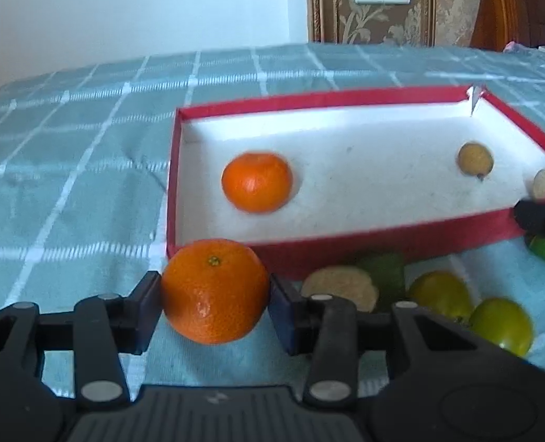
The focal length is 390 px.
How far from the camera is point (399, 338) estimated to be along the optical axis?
8.7 centimetres

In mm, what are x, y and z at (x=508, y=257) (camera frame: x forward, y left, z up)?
(220, -154, -27)

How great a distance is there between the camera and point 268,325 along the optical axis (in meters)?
0.190

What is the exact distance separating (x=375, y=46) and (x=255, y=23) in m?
0.345

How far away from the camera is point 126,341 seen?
0.318 ft

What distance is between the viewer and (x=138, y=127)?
0.375 m

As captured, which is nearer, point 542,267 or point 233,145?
point 542,267

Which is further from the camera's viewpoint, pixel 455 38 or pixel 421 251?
pixel 455 38

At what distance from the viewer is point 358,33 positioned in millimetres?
860

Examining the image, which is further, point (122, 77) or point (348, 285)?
point (122, 77)

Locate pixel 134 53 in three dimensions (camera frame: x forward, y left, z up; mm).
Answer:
(773, 303, 373)

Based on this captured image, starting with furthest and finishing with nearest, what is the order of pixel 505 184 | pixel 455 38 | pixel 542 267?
pixel 455 38 → pixel 505 184 → pixel 542 267

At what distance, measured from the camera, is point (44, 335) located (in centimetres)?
8.5

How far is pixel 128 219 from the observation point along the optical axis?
25.7 centimetres

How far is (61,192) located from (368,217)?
23.6cm

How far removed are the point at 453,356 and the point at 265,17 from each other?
3.015 feet

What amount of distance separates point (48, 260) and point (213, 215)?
0.372 feet

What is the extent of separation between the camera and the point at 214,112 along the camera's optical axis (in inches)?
13.10

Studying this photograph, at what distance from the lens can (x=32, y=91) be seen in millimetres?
510

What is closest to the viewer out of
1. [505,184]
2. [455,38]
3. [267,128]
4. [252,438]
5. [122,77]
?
[252,438]

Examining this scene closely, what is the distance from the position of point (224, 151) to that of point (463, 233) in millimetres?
204

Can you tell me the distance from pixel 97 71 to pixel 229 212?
46.6cm

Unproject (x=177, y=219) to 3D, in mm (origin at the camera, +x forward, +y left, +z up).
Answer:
(238, 59, 1)
